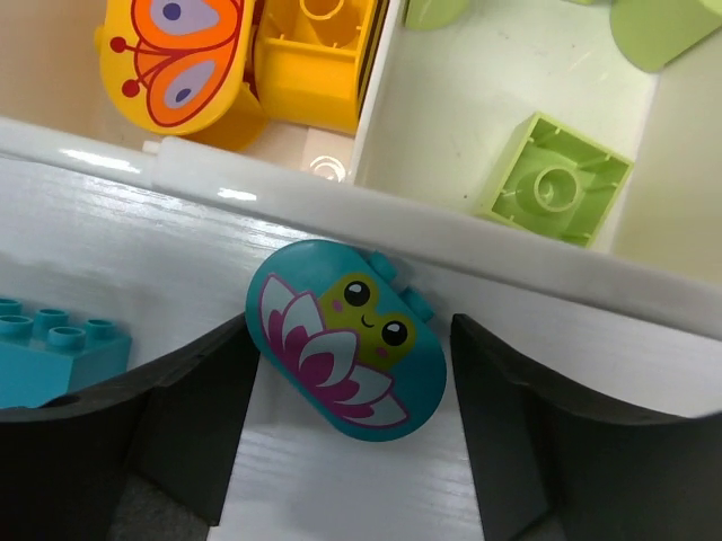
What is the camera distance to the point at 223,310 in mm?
151

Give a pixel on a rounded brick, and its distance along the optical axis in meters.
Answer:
(344, 337), 0.121 meters

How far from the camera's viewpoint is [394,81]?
143 mm

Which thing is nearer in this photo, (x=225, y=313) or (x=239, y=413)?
(x=239, y=413)

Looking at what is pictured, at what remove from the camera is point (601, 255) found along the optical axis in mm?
60

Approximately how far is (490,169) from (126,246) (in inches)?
4.91

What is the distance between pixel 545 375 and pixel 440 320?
62 mm

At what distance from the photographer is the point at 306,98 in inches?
5.00

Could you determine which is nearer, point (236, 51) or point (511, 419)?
point (511, 419)

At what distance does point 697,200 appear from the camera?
114mm

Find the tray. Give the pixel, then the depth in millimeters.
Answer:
[509,255], 60 millimeters

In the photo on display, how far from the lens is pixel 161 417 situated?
80 millimetres

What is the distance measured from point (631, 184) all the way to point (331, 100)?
0.333 ft

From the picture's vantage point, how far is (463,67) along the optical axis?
0.143 metres

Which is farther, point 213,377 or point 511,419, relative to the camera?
point 213,377

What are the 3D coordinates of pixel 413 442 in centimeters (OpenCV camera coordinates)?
(1.5, 6.1, 15.3)

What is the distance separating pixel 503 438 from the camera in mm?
88

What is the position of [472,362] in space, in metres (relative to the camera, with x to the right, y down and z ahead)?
(0.026, 0.025, 0.116)
